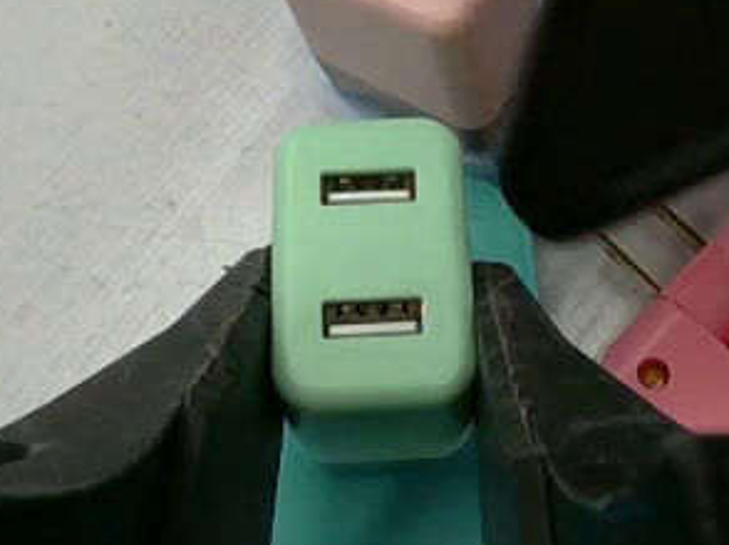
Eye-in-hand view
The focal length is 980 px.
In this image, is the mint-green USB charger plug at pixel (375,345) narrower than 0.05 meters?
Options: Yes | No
Yes
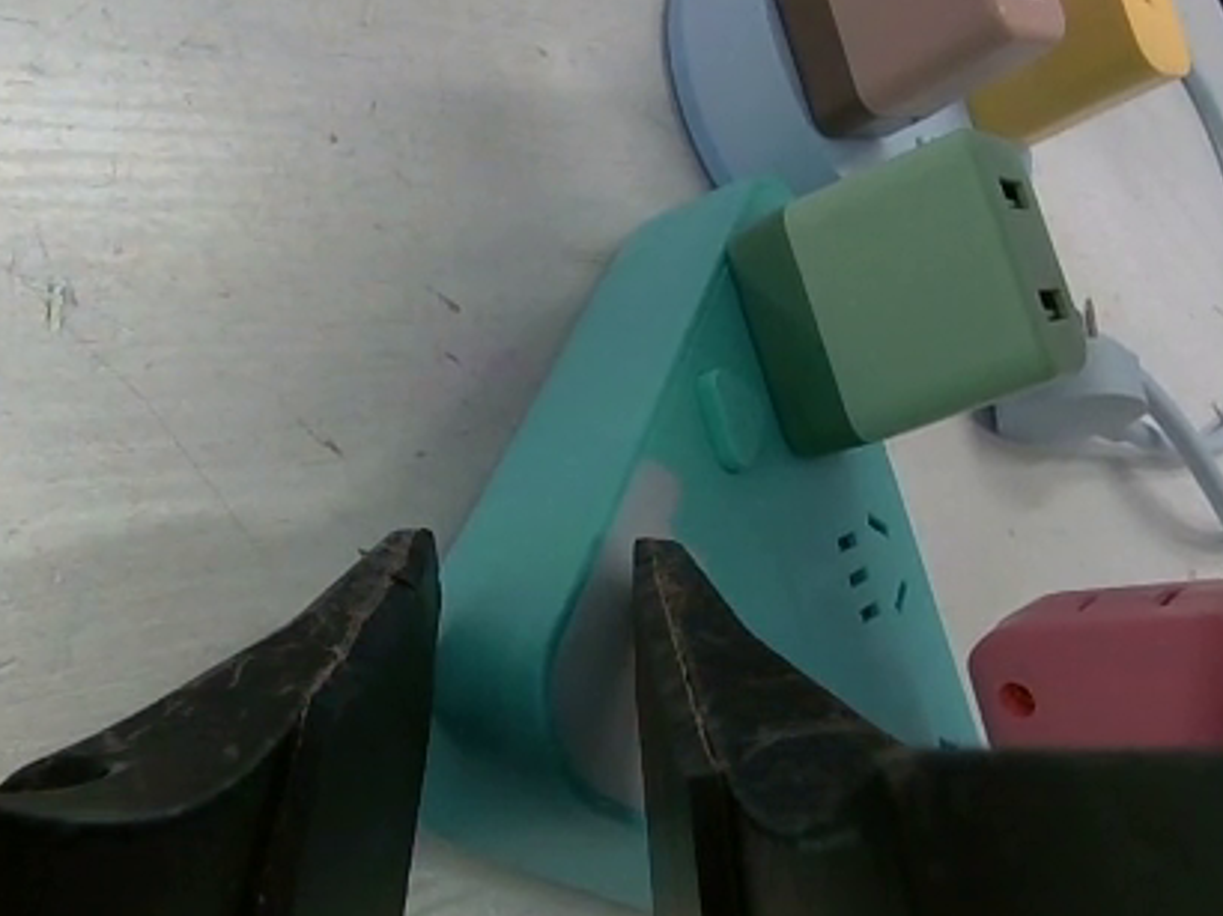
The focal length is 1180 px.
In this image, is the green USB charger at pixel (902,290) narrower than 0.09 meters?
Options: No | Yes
Yes
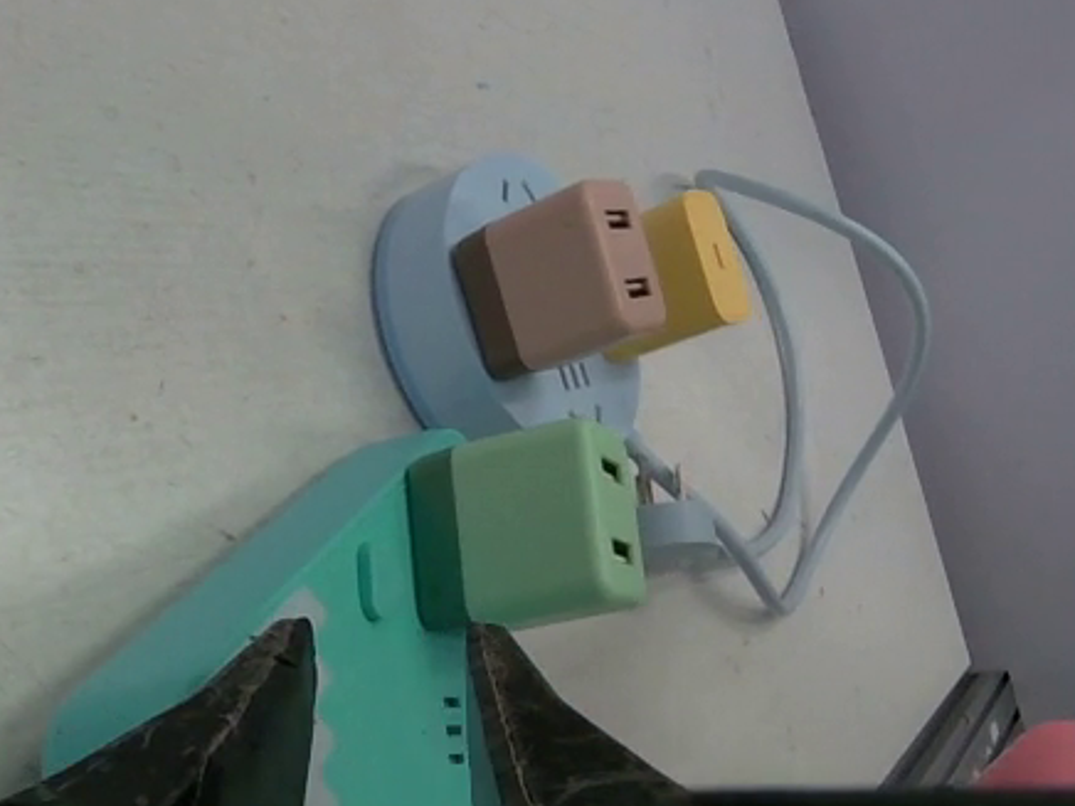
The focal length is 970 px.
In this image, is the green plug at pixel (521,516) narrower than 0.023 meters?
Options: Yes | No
No
